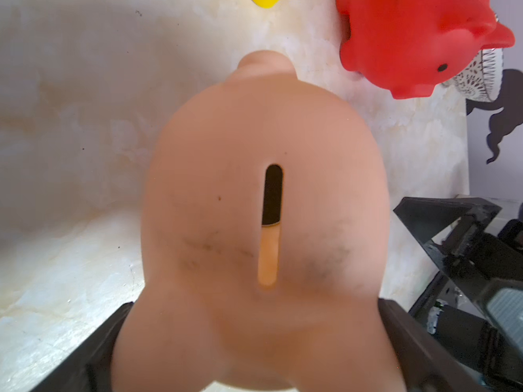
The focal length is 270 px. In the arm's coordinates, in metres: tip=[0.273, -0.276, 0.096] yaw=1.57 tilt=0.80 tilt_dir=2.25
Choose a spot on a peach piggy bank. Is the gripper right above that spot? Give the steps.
Peach piggy bank: pixel (261, 138)
Spot straight below the gripper: (253, 319)
Error right in the picture ≈ -0.012 m (measured in the arm's xy plane; from this camera angle, the point appears right of the landing spot)
Error up in the picture ≈ 0.058 m
Picture right, in the arm's axes = (cos(yaw), sin(yaw)) = (cos(1.57), sin(1.57)) = (0.001, 1.000)
Picture up, in the arm's axes = (-sin(yaw), cos(yaw)) = (-1.000, 0.001)
Move = error right · picture right + error up · picture up = -0.012 · (0.001, 1.000) + 0.058 · (-1.000, 0.001) = (-0.058, -0.012) m
New position = tip + move = (0.273, -0.276) + (-0.058, -0.012) = (0.215, -0.288) m
Distance to move = √((-0.058)² + (-0.012)²) = 0.059 m
Lined up (within 0.02 m)? 0.059 ≥ 0.02, so no
